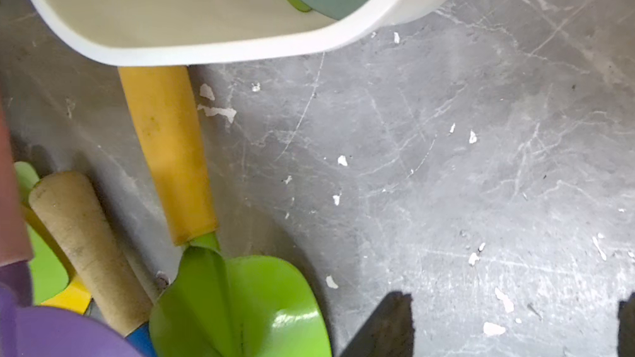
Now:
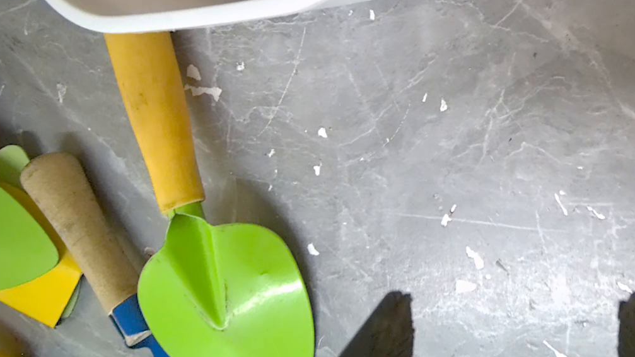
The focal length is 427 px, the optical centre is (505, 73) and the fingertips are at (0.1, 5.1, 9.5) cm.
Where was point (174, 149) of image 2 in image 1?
[187, 178]
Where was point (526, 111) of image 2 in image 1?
[563, 147]
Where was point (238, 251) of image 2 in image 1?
[254, 285]
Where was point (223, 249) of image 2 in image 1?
[238, 283]
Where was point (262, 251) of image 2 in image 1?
[279, 284]
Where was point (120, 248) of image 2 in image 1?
[132, 273]
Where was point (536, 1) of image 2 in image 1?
[577, 29]
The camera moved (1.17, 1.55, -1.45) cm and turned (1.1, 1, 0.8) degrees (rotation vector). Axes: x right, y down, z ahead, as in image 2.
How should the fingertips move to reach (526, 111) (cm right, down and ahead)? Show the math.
In image 1: (563, 147)
Lens distortion: small
Without the rotation = (563, 147) rotated by (-1.1, -1, -0.8) degrees = (557, 155)
Disparity in y = 155 - 111 = 44 px
Pixels from centre = 155 - 73 = 82 px
Depth = (focal length * move down - pixels from centre * move ahead) / disparity = (427 * 1.55 - 82 * (-1.45)) / 44 = (661.85 - (-118.9)) / 44 = 780.75 / 44 = 17.7 cm
Right of the camera = (x - centre x) * depth / focal length = (526 - 505) * 17.7 / 427 = 0.9 cm
Down from the camera = (y - centre y) * depth / focal length = (111 - 73) * 17.7 / 427 = 1.6 cm
Offset = (right, down, depth) - fingertips = (0.9, 1.6, 17.7) - (0.1, 5.1, 9.5) = (0.8, -3.5, 8.2) cm
Between the fingers? no
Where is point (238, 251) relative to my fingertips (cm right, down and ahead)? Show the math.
In image 1: (254, 285)
Lens distortion: small
Without the rotation = (254, 285) rotated by (-1.1, -1, -0.8) degrees = (244, 301)
Disparity in y = 301 - 251 = 50 px
Pixels from centre = 301 - 73 = 228 px
Depth = (focal length * move down - pixels from centre * move ahead) / disparity = (427 * 1.55 - 228 * (-1.45)) / 50 = (661.85 - (-330.6)) / 50 = 992.45 / 50 = 19.8 cm
Right of the camera ~ -12.4 cm
Down from the camera ~ 7.8 cm
Offset = (right, down, depth) - fingertips = (-12.4, 7.8, 19.8) - (0.1, 5.1, 9.5) = (-12.5, 2.7, 10.3) cm
Between the fingers? no
